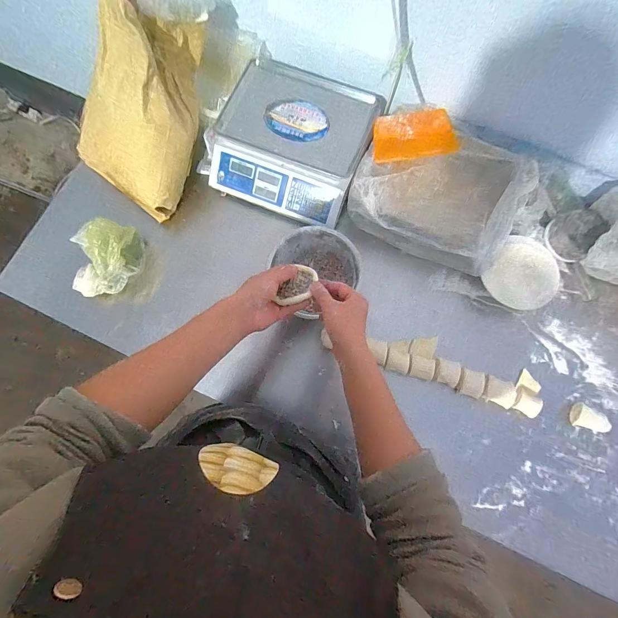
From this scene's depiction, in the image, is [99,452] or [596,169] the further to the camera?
[596,169]

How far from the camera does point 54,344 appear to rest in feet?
5.915

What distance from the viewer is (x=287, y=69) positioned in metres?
0.780

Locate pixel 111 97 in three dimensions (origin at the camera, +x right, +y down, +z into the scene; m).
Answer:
(-0.410, -0.439, 0.672)

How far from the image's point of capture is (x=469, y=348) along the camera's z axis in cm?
74.6

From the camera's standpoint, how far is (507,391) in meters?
0.691

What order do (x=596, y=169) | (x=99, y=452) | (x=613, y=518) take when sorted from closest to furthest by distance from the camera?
(x=99, y=452)
(x=613, y=518)
(x=596, y=169)

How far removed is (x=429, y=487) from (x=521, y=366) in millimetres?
497

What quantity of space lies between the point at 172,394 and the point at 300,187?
0.552m

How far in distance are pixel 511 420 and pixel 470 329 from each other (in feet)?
0.689

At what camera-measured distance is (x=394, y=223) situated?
27.96 inches

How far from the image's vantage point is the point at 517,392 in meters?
0.694

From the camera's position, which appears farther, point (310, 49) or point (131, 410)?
point (310, 49)

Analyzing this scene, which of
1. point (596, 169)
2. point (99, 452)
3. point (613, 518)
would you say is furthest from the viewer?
point (596, 169)

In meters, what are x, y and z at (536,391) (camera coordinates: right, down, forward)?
(0.496, 0.180, 0.705)

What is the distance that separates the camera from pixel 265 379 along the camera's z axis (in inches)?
40.77

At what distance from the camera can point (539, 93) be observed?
0.706 meters

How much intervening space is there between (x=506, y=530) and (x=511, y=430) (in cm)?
19.8

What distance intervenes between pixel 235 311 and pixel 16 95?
2.406 meters

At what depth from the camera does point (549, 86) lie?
0.695 meters

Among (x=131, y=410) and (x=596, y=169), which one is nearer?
(x=131, y=410)

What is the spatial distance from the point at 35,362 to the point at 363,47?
2129 mm

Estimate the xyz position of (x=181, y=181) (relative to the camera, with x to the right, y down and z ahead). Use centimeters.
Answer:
(-30.4, -30.4, 77.1)
